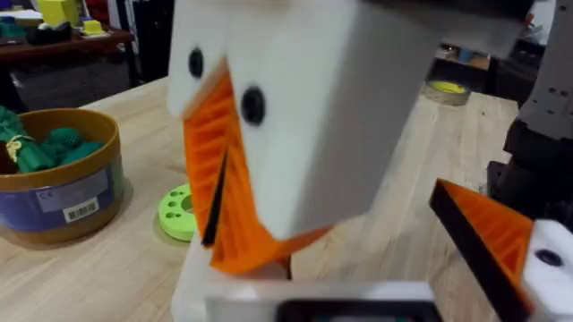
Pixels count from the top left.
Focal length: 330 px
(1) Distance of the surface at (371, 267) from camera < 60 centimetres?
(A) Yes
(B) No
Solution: A
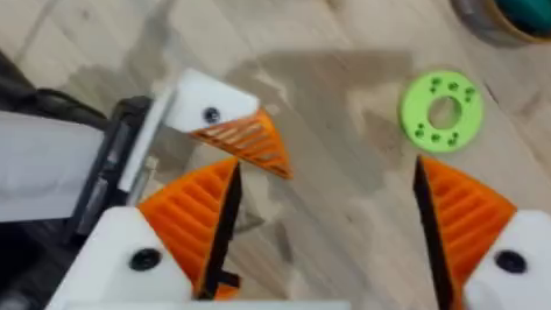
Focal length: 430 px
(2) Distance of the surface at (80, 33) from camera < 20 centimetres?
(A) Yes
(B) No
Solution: B
